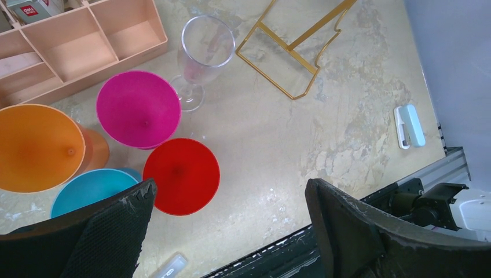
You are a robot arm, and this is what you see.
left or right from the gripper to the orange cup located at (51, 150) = Left
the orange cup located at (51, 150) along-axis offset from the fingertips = 0.117 m
